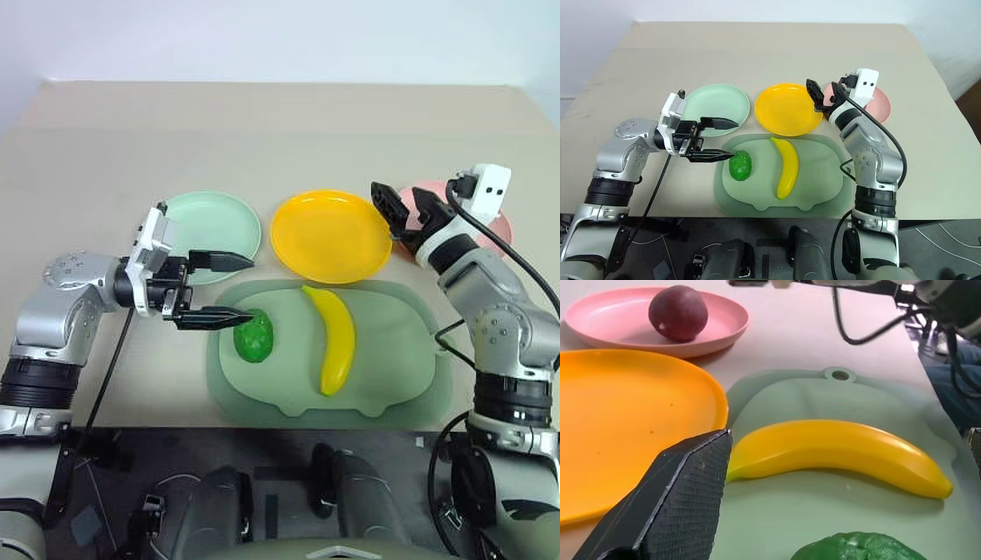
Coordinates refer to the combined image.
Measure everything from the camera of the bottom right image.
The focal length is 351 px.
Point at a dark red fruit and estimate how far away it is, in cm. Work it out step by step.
Position in the image: (679, 312)
Edges: (663, 336), (694, 289)
Span in pixels = sqrt((694 - 663)^2 + (336 - 289)^2) = 56 px
Physical span ≈ 6.2 cm
Distance from the camera = focal length * physical span / span in pixels = 351 * 6.2 / 56 = 38.9 cm
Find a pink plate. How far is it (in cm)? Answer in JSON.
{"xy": [617, 329], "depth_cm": 40.0}
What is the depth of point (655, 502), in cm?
6.2
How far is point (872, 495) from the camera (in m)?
0.23
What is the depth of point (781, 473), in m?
0.24
